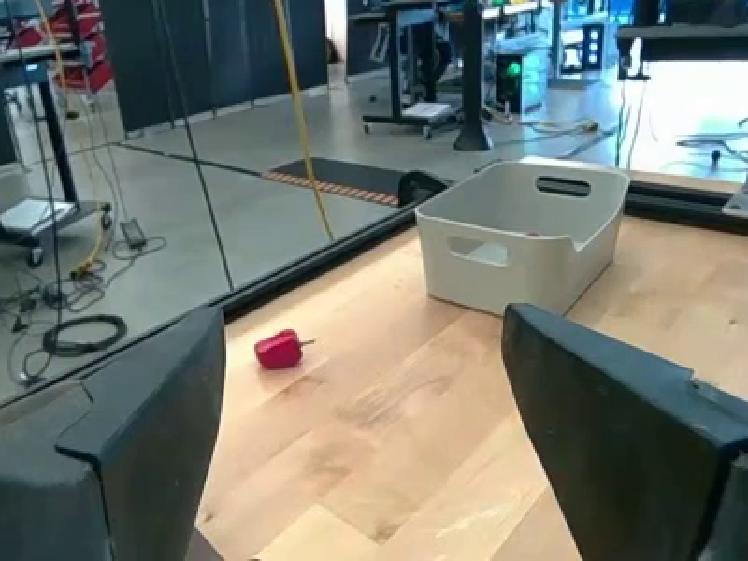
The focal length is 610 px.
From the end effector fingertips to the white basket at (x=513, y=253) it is 0.411 meters.
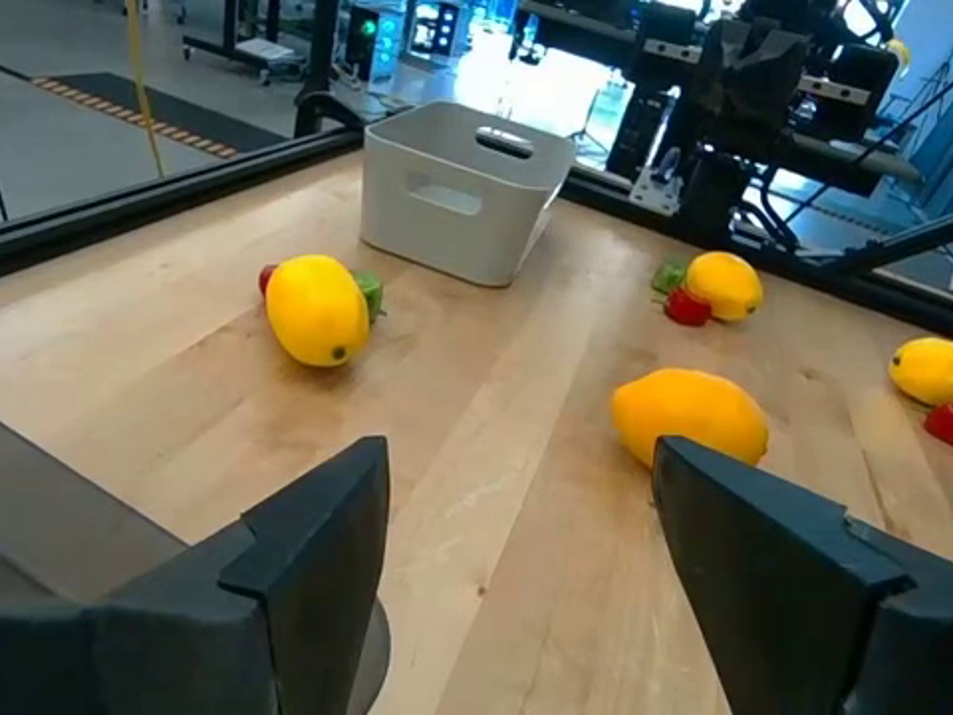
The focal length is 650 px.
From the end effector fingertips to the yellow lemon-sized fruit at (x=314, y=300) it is 0.234 meters.
